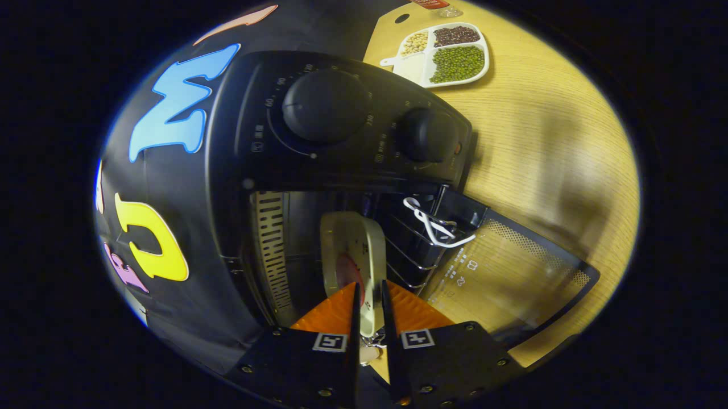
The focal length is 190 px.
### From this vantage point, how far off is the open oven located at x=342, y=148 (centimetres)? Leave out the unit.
8.0

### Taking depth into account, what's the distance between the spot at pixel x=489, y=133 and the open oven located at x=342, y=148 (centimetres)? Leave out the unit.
14.2

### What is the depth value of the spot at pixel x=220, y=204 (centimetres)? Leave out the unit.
6.4

